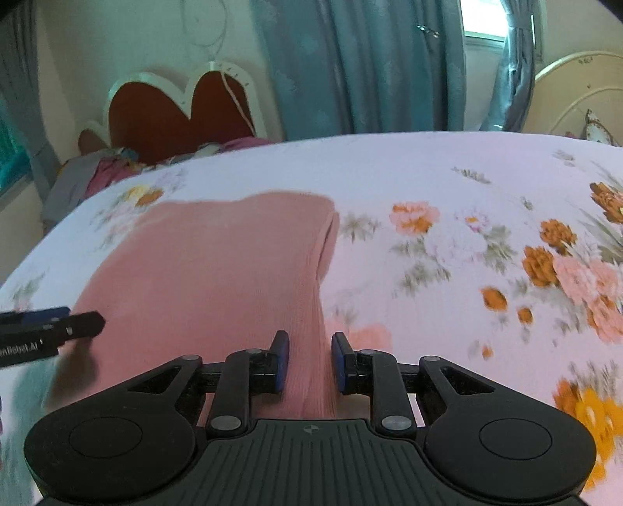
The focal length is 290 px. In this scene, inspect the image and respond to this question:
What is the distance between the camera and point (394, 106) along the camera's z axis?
111.0cm

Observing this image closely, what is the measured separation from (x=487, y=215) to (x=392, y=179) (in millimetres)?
133

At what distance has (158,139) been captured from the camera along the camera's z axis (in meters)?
1.39

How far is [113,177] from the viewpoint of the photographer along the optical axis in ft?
4.05

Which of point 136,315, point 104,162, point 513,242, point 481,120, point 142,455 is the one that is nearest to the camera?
point 142,455

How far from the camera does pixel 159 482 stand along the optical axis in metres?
0.04

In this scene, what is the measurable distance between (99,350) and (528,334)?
0.971 ft

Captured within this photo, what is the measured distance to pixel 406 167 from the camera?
0.37 metres

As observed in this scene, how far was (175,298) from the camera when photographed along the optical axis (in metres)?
0.18

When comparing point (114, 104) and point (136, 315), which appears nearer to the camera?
point (136, 315)

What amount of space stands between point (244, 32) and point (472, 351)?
4.973 feet

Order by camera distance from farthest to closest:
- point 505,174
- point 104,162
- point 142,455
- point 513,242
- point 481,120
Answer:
point 104,162 → point 481,120 → point 505,174 → point 513,242 → point 142,455

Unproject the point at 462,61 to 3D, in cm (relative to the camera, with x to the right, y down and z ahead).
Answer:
(63.0, -85.3, 84.8)

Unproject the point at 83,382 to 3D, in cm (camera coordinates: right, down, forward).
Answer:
(-14.8, 7.4, 13.7)

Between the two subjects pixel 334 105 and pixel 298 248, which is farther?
pixel 334 105

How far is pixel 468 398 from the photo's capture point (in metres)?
0.06

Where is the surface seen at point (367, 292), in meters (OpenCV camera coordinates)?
(0.045, 0.018, 0.224)

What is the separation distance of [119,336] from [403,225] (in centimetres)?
26.2

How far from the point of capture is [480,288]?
0.667ft

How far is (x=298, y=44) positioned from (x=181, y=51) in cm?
64.8

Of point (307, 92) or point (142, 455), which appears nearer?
point (142, 455)

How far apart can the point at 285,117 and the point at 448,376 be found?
1.38m

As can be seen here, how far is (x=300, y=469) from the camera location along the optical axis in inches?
1.74
